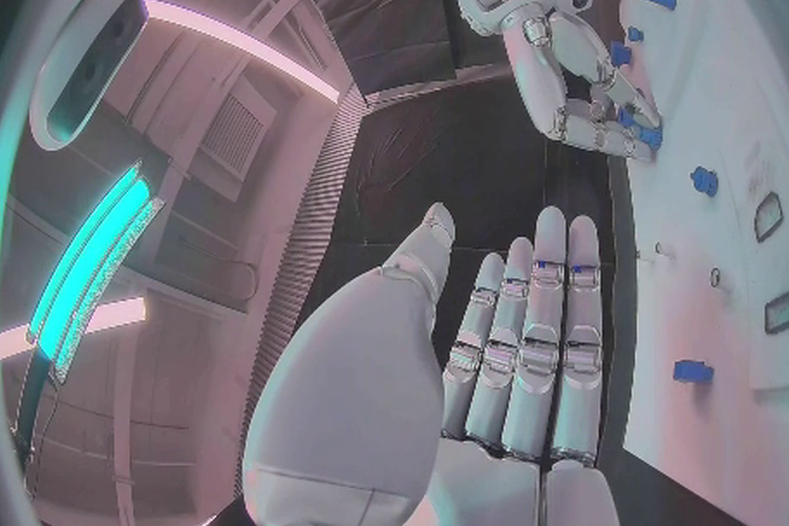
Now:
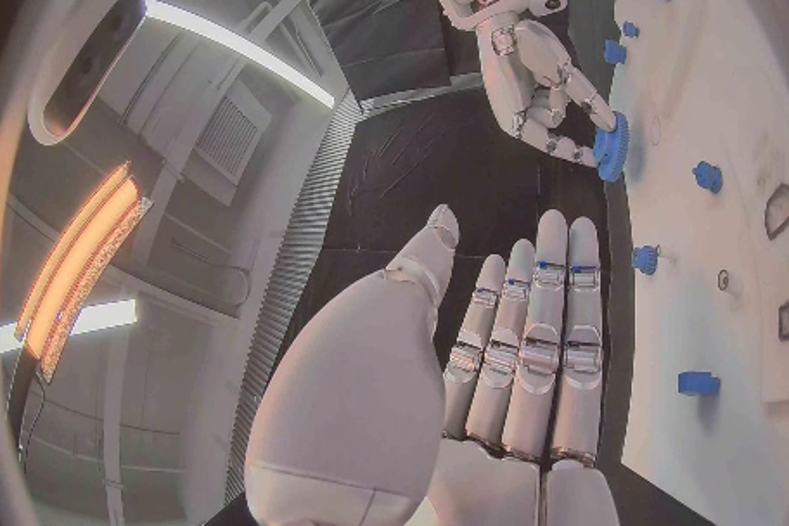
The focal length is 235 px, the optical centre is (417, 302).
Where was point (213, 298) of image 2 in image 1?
[221, 294]
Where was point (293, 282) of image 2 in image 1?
[302, 277]
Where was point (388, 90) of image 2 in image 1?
[394, 84]
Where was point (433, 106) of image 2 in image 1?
[438, 100]
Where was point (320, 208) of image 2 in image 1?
[327, 203]
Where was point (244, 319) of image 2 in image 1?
[252, 313]
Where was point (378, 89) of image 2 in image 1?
[383, 82]
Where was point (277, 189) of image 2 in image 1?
[283, 184]
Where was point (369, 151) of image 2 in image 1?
[375, 145]
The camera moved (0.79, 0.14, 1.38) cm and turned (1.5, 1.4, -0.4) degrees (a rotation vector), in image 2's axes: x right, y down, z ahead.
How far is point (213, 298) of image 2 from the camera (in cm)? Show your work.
In image 1: (221, 294)
Lens distortion: too large to triangulate
Depth ≈ 137.3 cm
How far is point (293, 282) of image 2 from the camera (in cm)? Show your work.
In image 1: (302, 277)
Lens distortion: too large to triangulate
Depth ≈ 125.0 cm
